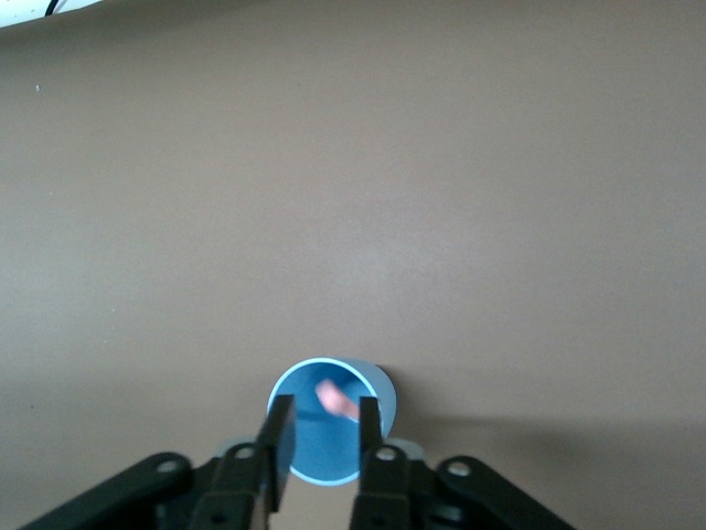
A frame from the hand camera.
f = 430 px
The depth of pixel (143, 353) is 43.8 cm.
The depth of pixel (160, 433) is 41.9 cm.
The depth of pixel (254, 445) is 12.1 cm.
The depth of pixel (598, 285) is 33.0 cm.
